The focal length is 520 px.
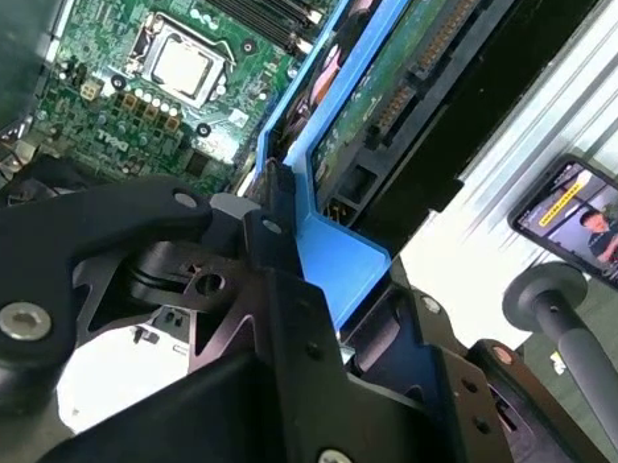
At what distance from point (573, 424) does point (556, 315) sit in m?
0.427

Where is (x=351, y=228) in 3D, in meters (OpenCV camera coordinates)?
(0.011, -0.001, 0.133)

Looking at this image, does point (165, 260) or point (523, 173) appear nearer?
point (165, 260)

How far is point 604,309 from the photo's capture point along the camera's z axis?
5.237 feet

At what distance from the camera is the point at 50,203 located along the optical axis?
8.6 cm

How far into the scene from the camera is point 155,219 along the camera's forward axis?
97 mm

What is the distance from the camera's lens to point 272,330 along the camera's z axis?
0.265ft

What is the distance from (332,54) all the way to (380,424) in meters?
0.159

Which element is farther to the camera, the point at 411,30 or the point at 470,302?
the point at 470,302

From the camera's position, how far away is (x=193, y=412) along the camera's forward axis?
6.8cm

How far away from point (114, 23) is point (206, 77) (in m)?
0.077

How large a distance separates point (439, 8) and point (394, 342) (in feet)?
0.247

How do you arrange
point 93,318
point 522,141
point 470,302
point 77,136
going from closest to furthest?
1. point 93,318
2. point 77,136
3. point 522,141
4. point 470,302

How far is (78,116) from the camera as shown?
0.416 m

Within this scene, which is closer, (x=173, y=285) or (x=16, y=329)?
(x=16, y=329)

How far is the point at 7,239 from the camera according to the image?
75 mm

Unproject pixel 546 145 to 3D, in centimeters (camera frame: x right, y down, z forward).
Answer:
(20.2, -7.3, 45.7)

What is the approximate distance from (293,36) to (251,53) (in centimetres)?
3.5

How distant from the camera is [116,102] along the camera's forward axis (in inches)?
16.22

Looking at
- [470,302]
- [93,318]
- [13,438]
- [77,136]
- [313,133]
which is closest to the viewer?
[13,438]

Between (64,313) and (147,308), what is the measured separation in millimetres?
34

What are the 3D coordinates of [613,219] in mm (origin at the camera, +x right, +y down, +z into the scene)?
(273, -10, 479)

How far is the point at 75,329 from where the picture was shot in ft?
0.225
